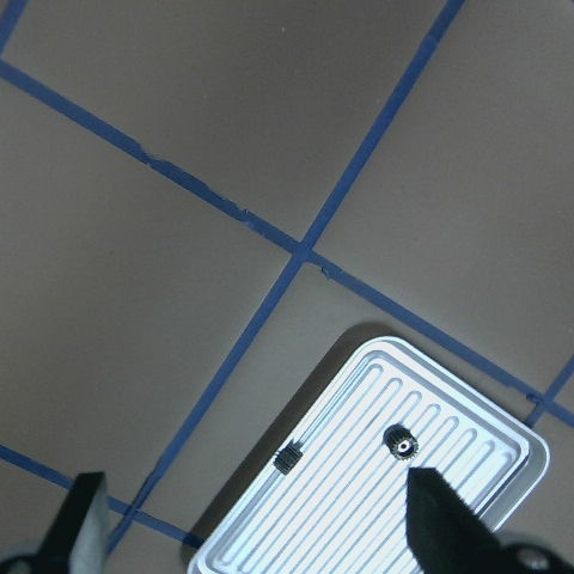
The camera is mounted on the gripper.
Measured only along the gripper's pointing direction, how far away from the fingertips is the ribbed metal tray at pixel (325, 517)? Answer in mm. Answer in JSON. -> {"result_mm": 266}
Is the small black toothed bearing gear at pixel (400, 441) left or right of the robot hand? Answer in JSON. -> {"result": "right"}
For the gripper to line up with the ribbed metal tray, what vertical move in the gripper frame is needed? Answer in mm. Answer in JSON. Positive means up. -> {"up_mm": -152}
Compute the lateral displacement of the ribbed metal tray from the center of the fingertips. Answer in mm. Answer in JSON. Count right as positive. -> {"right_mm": 75}
